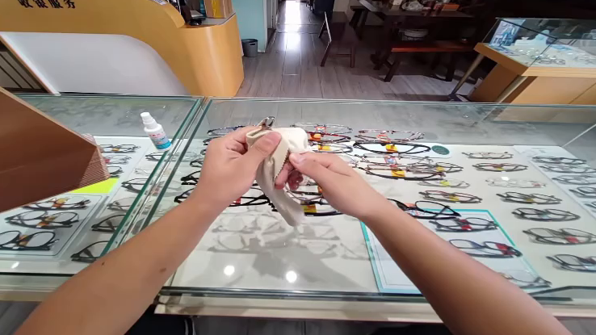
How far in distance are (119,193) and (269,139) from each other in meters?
0.598

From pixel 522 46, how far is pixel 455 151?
1839 mm

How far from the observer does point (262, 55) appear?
9.364 ft

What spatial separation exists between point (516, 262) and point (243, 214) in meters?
0.590

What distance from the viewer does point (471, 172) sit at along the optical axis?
0.803m

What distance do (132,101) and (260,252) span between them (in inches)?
35.44

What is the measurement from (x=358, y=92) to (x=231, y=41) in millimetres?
1307

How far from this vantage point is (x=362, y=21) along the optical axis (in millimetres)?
3255

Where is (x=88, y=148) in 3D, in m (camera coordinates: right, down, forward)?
(-0.396, -0.044, 0.445)

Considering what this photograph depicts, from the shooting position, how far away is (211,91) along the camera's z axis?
6.562 ft

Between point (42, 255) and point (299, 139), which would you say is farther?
point (42, 255)

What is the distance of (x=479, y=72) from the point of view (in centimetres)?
230.6

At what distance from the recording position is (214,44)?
162.6cm

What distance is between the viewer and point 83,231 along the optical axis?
57.8 cm

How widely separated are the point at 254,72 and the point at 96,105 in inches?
78.64

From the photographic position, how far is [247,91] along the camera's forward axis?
2.201 meters

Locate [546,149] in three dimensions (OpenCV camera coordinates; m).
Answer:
(0.841, -0.090, 0.926)

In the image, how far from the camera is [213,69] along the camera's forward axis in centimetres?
182.2

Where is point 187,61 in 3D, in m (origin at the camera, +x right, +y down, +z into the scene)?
(-0.833, -1.049, 1.656)
